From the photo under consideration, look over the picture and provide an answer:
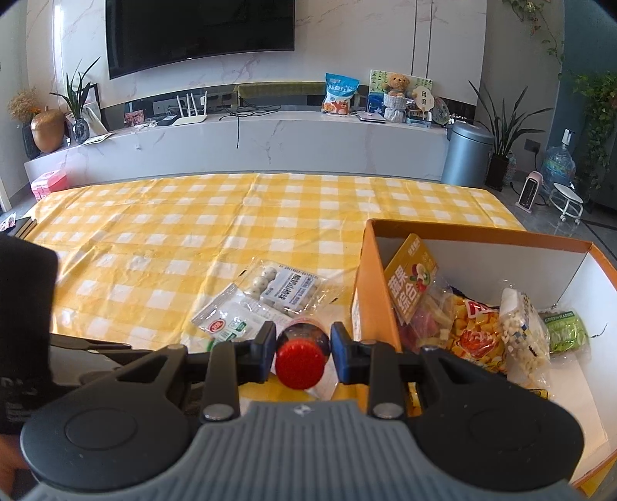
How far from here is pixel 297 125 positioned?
1.399 metres

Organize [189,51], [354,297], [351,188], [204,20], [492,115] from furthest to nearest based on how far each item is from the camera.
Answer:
1. [492,115]
2. [189,51]
3. [204,20]
4. [351,188]
5. [354,297]

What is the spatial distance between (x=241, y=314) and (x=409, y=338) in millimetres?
146

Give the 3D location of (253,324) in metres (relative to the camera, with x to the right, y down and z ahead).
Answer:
(-0.044, 0.056, 0.247)

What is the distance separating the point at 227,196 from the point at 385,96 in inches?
53.90

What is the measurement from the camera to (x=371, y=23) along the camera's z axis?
1186mm

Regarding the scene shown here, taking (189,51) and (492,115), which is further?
(492,115)

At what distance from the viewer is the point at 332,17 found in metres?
1.179

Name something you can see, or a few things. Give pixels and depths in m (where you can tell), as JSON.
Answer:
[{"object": "small red-capped bottle", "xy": [301, 364], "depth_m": 0.122}, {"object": "green pack", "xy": [567, 332]}, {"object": "orange box", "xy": [482, 235], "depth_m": 0.215}]

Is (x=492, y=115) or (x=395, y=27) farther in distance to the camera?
(x=492, y=115)

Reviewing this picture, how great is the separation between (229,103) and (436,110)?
1245mm

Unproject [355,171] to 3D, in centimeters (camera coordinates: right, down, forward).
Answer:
(29.0, -49.2, 154.5)

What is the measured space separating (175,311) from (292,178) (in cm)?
35.3

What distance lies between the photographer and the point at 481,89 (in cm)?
134.5

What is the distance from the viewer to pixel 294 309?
0.885 ft

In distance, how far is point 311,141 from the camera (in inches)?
57.16

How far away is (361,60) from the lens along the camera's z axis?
1.345 metres

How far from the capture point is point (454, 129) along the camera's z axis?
1.252 meters
